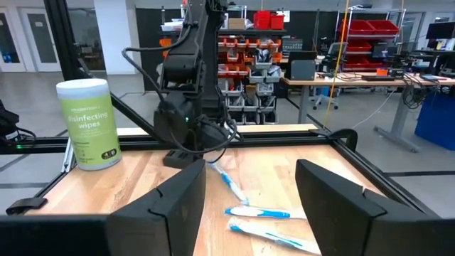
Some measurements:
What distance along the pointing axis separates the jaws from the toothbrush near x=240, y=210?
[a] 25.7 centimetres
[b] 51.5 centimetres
[a] 25.7 centimetres
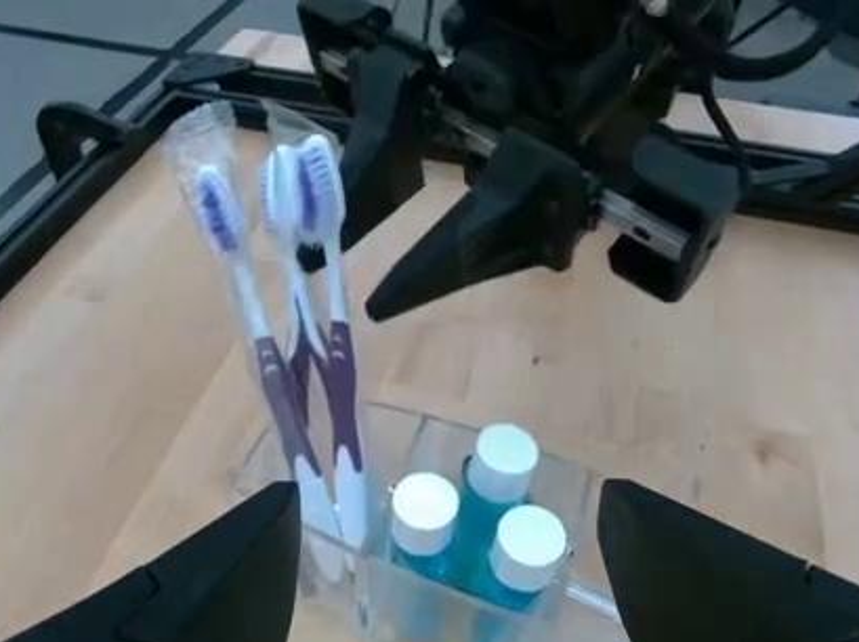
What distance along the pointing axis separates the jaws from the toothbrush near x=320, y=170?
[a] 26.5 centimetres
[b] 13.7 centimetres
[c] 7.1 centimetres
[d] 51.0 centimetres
[b] 13.7 centimetres
